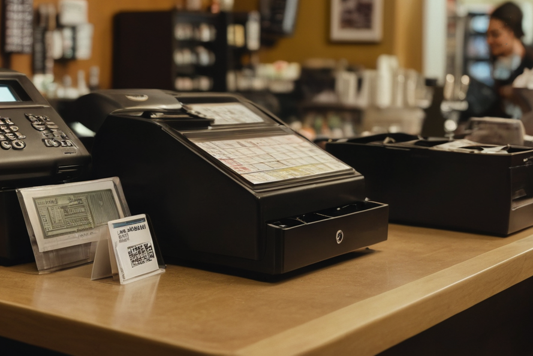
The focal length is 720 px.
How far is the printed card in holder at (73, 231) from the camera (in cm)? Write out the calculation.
Edge pixels: (27, 232), (128, 208)
Physical span ≈ 15.6 cm
Apparent span = √((128 − 27)² + (232 − 208)²) = 104 px
Distance from the camera = focal length × physical span ÷ apparent span = 720 × 15.6 ÷ 104 = 108.0 cm
